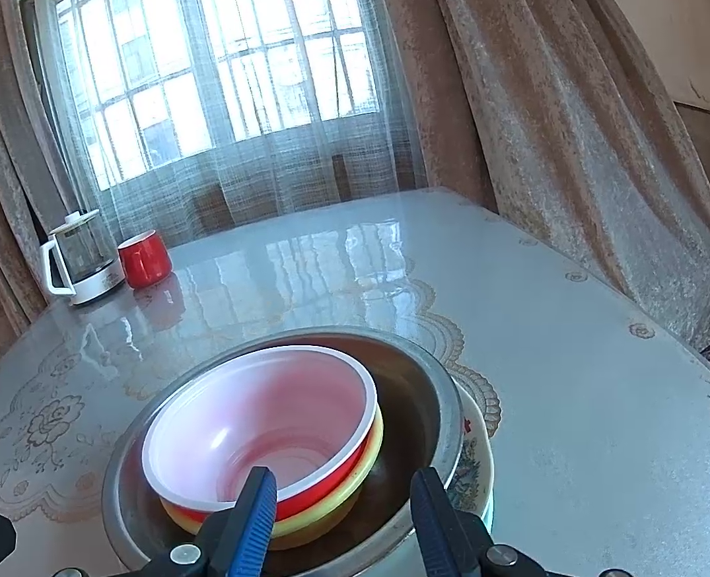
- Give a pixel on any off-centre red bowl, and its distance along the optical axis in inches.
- 263,436, 8.9 inches
